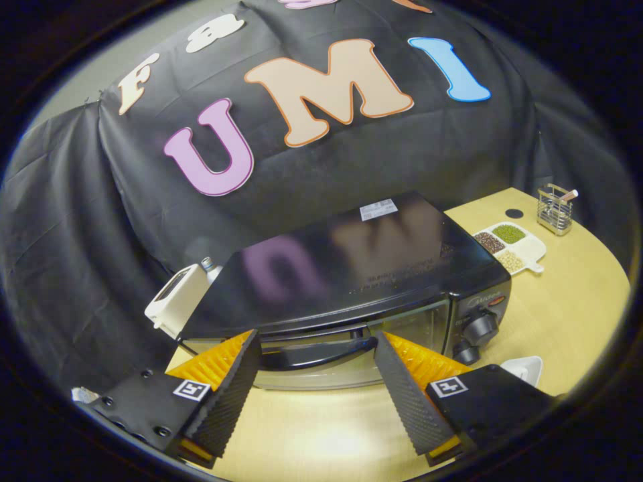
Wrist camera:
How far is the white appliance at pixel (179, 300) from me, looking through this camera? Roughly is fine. 40 cm
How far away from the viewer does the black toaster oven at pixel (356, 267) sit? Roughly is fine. 19 cm
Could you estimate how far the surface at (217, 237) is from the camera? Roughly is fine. 69 cm
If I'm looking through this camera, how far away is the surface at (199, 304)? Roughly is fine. 23 cm
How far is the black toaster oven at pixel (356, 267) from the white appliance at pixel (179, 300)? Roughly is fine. 43 cm
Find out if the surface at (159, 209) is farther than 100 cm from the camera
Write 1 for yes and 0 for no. 0
